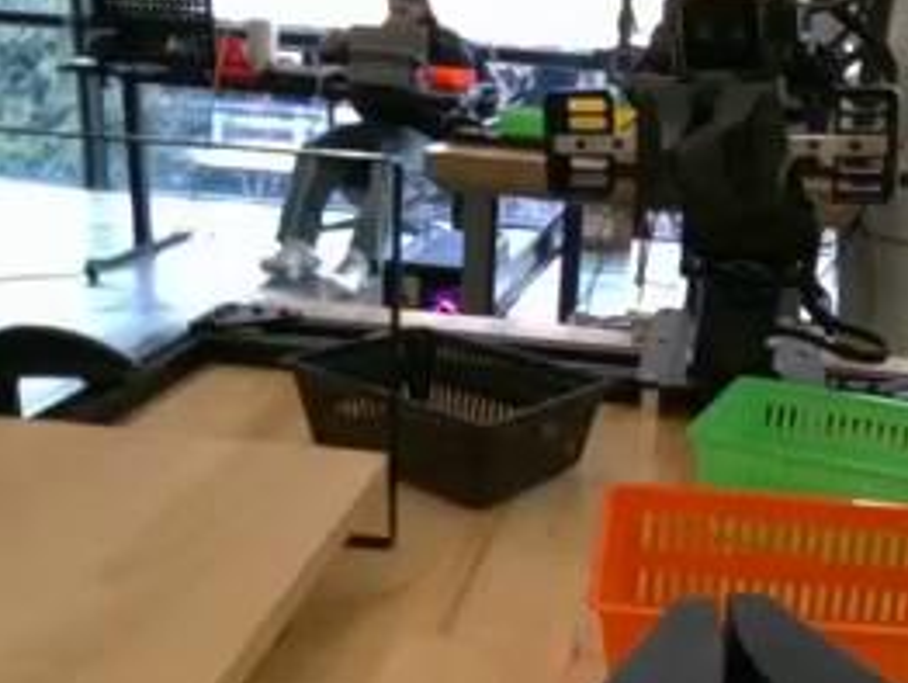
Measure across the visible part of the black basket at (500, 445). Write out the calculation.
Physical size ≈ 17.8 cm
Edges: (289, 360), (579, 457)
Size in the image = √((579 − 289)² + (457 − 360)²) = 306 px
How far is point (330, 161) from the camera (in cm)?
333.2
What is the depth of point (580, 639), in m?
0.467
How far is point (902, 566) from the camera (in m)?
0.500
